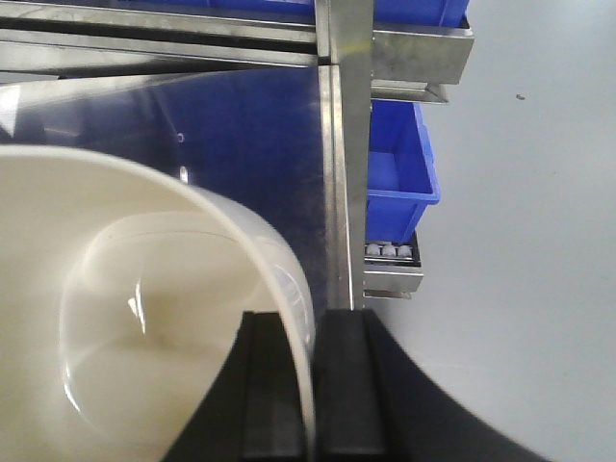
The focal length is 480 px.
Prompt: need distance the spot at pixel (36,163) to the spot at pixel (114,48)
(Unit: centimetres) Answer in JSON.
Response: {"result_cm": 48.6}

Prompt: whats closer to the camera the spot at pixel (490,236) or the spot at pixel (114,48)
Answer in JSON.
Response: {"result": "spot at pixel (114,48)"}

Prompt: what is the distance from camera to the spot at pixel (393,223) minus the distance to the spot at pixel (36,163)
(Unit: centimetres) Answer in JSON.
Response: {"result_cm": 95.9}

Prompt: Which one is more distant from the lens: the spot at pixel (536,432) or the spot at pixel (182,126)? Answer in JSON.
Response: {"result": "spot at pixel (536,432)"}

